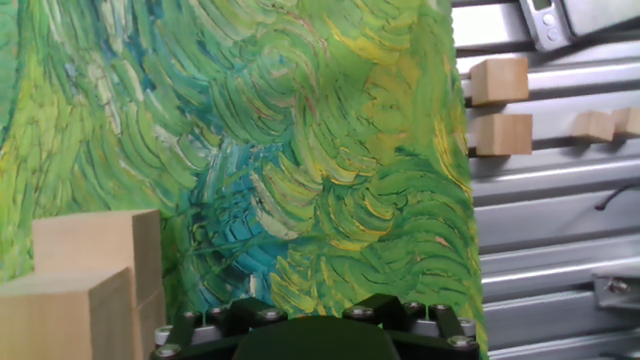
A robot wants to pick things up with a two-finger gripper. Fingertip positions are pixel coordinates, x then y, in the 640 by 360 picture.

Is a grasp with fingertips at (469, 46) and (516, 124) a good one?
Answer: No

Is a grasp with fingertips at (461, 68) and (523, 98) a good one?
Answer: Yes

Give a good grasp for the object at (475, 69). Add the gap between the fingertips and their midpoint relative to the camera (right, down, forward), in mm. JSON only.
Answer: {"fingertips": [[444, 85], [539, 86]], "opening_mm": 76, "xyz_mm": [132, -70, 352]}

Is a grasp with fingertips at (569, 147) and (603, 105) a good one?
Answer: Yes

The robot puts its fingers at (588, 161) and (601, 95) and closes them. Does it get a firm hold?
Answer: Yes

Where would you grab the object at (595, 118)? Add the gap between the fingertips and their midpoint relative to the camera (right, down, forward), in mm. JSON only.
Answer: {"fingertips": [[584, 149], [596, 106]], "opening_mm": 36, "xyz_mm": [214, -38, 362]}

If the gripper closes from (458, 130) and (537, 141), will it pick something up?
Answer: Yes

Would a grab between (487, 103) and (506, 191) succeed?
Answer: No

